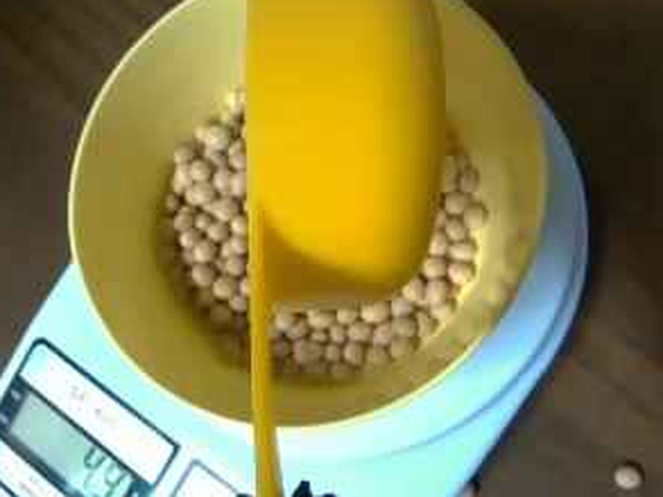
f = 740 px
[request] Quick one: depth of the pale bowl near (118,154) in centimetres?
[reply] Approx. 20.1 centimeters.
[request] Quick one: depth of the beans near (209,222) in centimetres?
[reply] Approx. 21.2 centimeters.
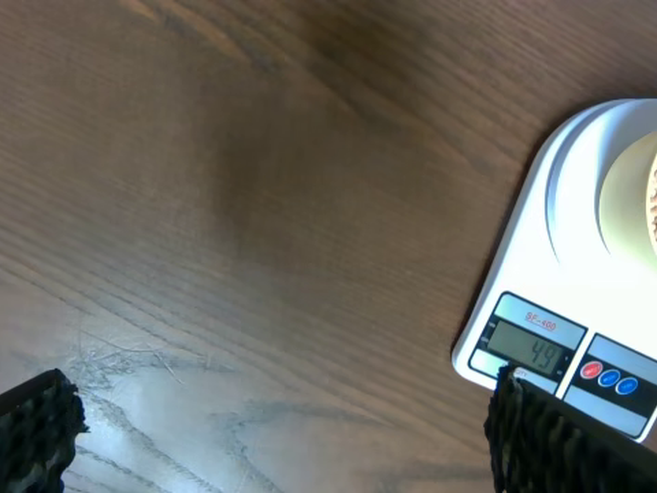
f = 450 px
[request] Quick one: depth of the spot at (312,456) in centimetres?
[reply] Approx. 28.0 centimeters.
[request] Quick one: depth of the spot at (594,201) in centimetres?
[reply] Approx. 28.8 centimeters.
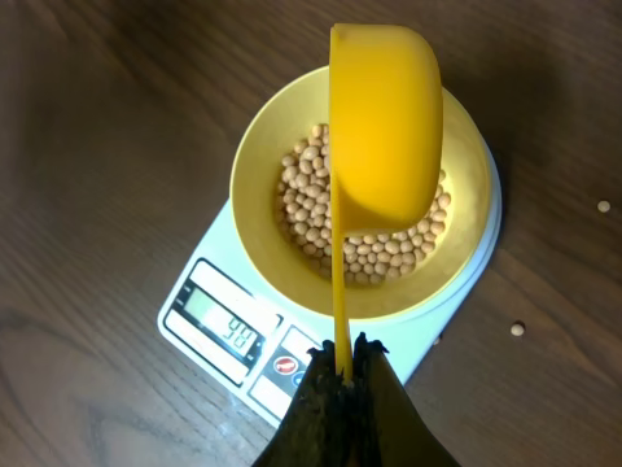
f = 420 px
[request] Quick one: depth of the spot at (592,261) in centimetres?
[reply] Approx. 23.7 centimeters.
[request] Quick one: depth of the yellow scoop near (386,117) in centimetres?
[reply] Approx. 10.5 centimeters.
